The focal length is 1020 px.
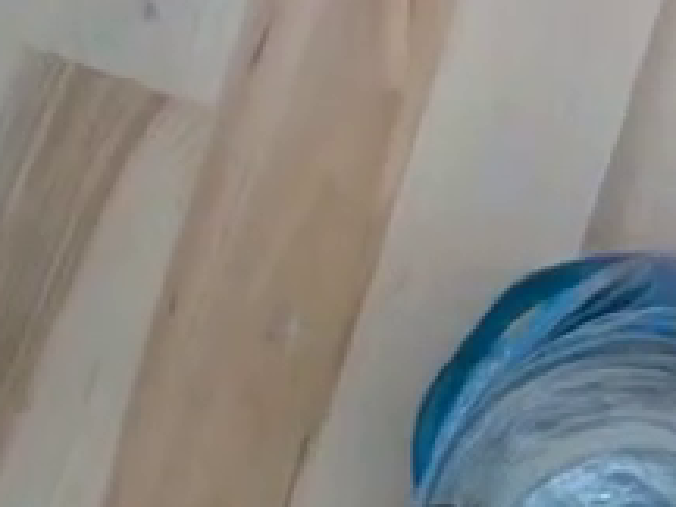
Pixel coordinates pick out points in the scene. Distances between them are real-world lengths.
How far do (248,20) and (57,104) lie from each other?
4.7cm

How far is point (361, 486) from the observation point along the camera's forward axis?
0.247m

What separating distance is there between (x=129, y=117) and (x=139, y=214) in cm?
2.2

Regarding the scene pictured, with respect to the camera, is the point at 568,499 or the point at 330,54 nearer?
the point at 568,499

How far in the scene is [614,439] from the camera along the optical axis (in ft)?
0.312

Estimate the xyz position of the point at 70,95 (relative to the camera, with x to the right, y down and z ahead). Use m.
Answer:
(-0.058, -0.034, 0.249)

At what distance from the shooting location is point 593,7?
0.243 metres

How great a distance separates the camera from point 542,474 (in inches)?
3.67

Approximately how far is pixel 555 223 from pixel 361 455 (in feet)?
0.241

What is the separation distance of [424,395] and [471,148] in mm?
60

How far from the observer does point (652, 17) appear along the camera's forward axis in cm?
24.2

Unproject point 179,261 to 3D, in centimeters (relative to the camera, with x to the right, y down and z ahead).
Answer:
(-3.5, 0.3, 24.9)

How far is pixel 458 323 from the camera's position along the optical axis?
0.246 metres

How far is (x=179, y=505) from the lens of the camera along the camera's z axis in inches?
9.82

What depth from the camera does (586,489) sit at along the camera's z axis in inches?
3.48

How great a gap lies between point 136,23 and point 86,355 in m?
0.076

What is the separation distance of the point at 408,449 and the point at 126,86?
0.346 ft

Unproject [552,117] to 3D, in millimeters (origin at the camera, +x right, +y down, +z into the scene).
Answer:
(52, -33, 244)

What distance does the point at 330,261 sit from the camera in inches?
9.72
